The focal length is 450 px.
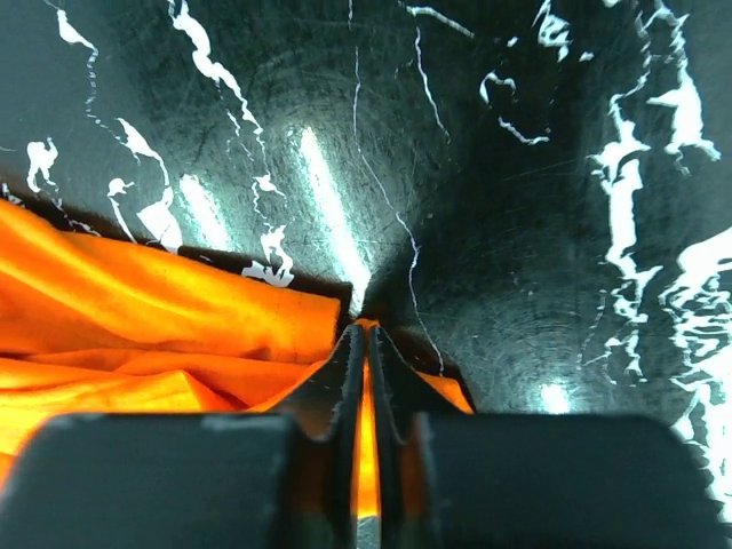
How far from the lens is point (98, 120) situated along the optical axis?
143 mm

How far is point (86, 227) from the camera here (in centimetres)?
16.5

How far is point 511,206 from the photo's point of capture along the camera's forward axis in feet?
0.416

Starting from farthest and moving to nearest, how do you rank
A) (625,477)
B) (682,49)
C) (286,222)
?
(286,222)
(682,49)
(625,477)

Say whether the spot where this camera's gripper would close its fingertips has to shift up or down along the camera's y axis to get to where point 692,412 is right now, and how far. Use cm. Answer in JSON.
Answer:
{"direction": "down", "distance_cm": 2.4}

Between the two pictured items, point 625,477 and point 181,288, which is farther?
point 181,288

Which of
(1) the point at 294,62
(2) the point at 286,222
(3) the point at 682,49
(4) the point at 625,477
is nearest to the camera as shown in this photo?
(4) the point at 625,477

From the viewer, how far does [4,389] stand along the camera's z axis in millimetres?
165

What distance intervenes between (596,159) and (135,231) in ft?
0.496

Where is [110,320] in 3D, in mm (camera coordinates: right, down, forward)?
(-99, 16, 169)

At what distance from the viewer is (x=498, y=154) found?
4.76 inches

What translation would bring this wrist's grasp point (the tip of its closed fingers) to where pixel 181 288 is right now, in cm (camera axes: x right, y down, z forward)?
(-6.5, -1.6, 0.9)

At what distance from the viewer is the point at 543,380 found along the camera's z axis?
0.152 m

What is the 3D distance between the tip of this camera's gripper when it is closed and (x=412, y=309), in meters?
0.018

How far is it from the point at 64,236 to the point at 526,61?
16.4 cm

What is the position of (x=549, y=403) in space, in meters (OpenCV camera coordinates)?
(0.062, 0.043, 0.156)

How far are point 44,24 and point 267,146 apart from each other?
7.5 cm

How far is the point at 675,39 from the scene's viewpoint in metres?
0.101

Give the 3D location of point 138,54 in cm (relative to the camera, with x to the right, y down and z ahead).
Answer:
(-6.8, -6.6, 13.0)

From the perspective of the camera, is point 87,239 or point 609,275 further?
point 87,239

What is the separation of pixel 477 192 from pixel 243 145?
0.072 metres

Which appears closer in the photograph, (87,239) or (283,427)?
(283,427)

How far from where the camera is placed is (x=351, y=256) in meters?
0.146

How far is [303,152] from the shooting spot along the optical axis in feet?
0.436

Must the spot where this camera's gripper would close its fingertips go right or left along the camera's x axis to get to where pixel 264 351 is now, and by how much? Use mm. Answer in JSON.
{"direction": "left", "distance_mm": 36}

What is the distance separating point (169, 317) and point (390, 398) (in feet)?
0.360

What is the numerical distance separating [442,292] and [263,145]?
0.071 m
